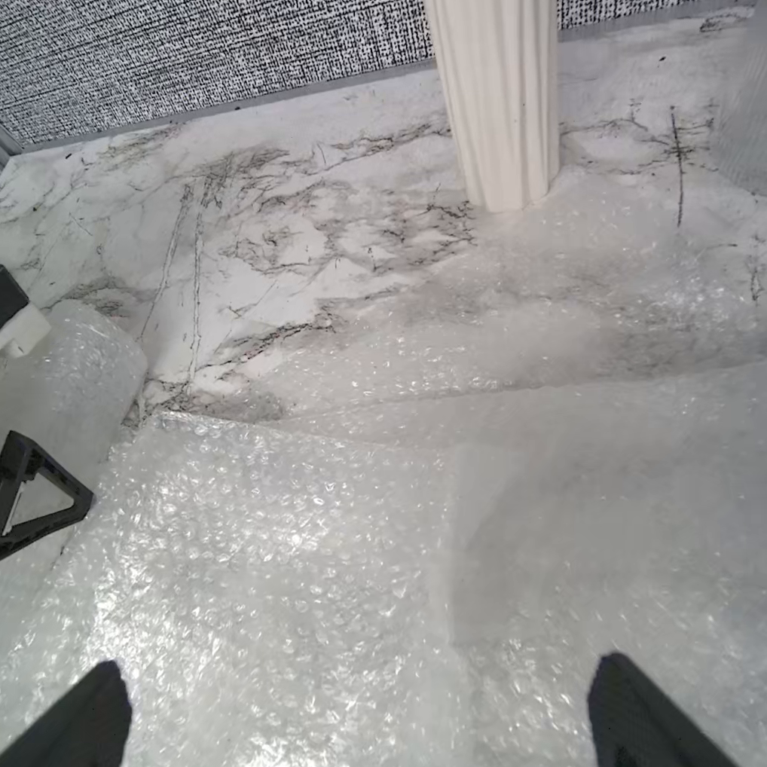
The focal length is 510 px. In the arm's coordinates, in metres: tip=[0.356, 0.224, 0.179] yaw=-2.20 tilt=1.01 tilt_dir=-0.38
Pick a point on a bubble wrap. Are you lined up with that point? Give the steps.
Bubble wrap: pixel (253, 569)
Going straight down, the gripper lands at: (479, 704)
Gap right in the image ≈ -0.123 m
Gap up in the image ≈ 0.066 m
Image right, in the arm's axes = (cos(yaw), sin(yaw)) = (cos(-2.20), sin(-2.20)) = (-0.589, -0.808)
Image up, in the arm's axes = (-sin(yaw), cos(yaw)) = (0.808, -0.589)
Move = gap right · image right + gap up · image up = -0.123 · (-0.589, -0.808) + 0.066 · (0.808, -0.589) = (0.126, 0.061) m
Target = tip + move = (0.356, 0.224) + (0.126, 0.061) = (0.482, 0.285) m
Length of the move = √(0.126² + 0.061²) = 0.140 m
Lined up (within 0.02 m)? 0.140 ≥ 0.02, so no
